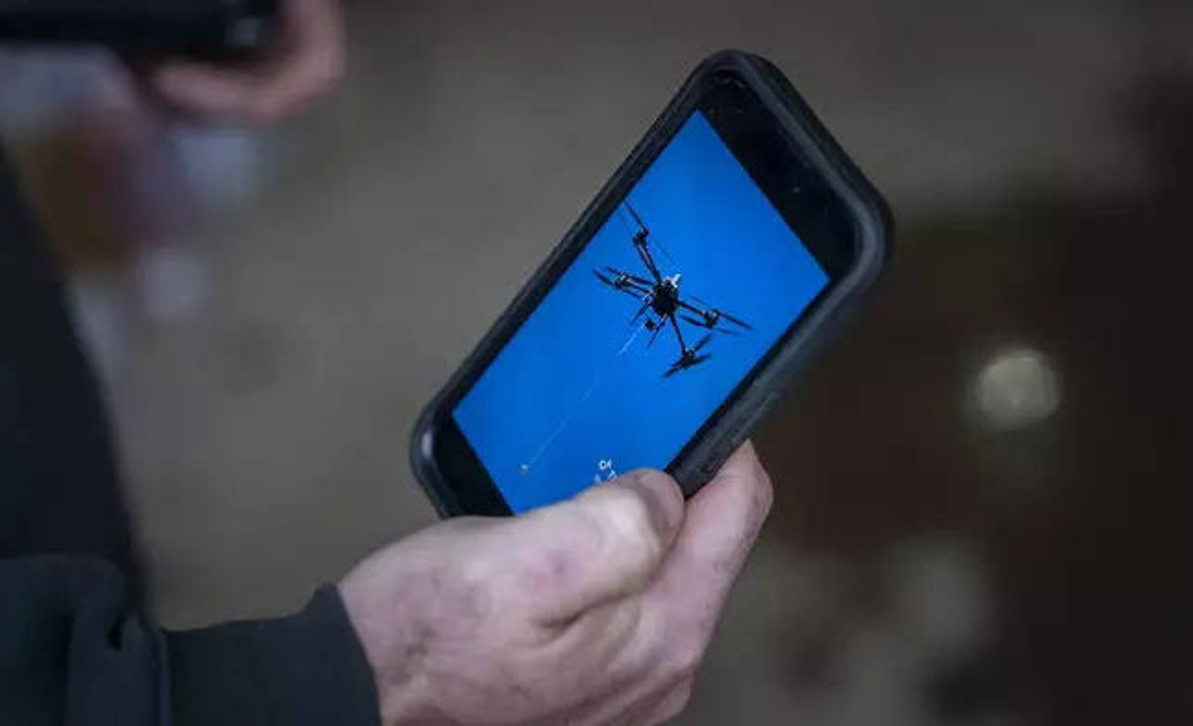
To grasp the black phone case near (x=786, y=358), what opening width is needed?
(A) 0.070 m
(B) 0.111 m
(A) 0.070 m
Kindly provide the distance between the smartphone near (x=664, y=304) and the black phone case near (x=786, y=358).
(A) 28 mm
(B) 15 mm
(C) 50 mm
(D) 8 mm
(C) 50 mm
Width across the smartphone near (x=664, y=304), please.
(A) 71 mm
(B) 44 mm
(A) 71 mm
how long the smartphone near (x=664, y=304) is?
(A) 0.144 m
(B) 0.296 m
(A) 0.144 m
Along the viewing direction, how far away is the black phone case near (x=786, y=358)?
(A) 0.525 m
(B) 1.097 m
(A) 0.525 m
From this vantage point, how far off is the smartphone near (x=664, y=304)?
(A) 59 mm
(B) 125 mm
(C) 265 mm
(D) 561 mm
(D) 561 mm
